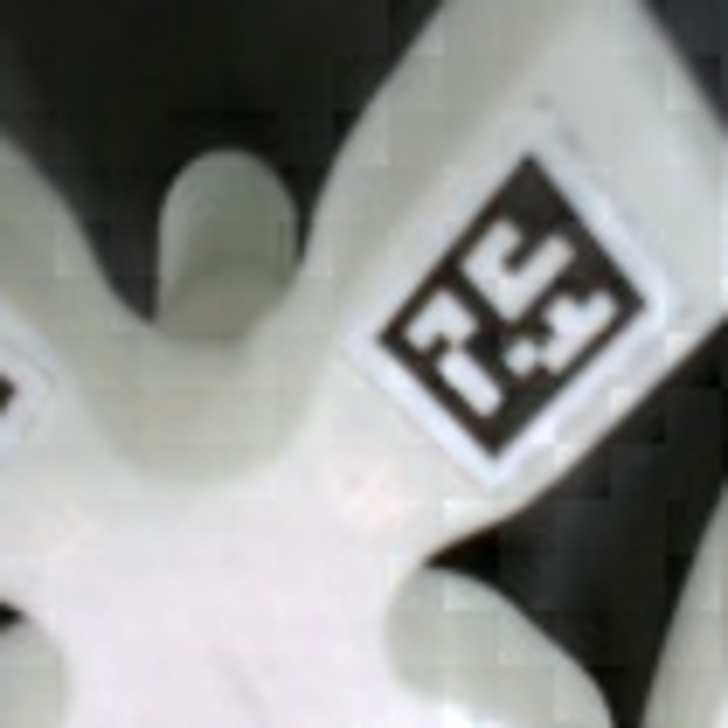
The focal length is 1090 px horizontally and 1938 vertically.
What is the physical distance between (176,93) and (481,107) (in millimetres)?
71

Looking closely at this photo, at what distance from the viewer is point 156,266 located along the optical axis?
0.537ft

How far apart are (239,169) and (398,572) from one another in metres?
0.04

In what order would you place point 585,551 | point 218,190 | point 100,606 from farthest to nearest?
point 585,551, point 218,190, point 100,606

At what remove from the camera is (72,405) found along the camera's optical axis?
0.365 ft

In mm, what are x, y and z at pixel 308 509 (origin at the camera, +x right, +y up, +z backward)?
(-6, -9, -123)

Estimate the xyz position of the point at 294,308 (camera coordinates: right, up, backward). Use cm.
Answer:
(-0.8, 0.3, -12.0)

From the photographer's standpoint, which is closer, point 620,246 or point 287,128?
point 620,246

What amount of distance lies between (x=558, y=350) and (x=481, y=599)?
0.148ft

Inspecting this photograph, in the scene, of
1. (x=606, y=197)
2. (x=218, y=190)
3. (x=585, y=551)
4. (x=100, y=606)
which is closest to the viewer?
(x=606, y=197)

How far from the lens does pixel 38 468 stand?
4.53 inches

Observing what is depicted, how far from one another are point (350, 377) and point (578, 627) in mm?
79

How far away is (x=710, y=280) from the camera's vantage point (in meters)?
0.11

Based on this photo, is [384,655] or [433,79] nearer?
[433,79]

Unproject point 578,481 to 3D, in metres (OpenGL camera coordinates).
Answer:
(0.034, -0.010, -0.175)

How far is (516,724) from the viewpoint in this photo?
152 mm

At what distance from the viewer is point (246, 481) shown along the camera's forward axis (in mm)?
120

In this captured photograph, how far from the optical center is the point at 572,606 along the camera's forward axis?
17.9 cm

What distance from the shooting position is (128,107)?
159 mm

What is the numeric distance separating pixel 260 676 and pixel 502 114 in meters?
0.06

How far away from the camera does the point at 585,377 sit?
0.12 metres
